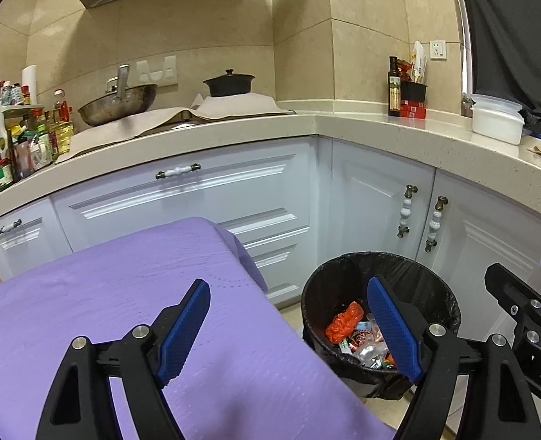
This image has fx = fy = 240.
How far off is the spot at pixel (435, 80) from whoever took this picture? 69.5 centimetres
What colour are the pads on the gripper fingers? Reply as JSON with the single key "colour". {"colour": "blue"}
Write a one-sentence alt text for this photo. A robot's black and blue grippers reach over a purple-covered table in a kitchen with white cabinets and an open black bin.
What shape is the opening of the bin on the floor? Round
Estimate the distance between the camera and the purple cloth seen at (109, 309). 25.9 centimetres
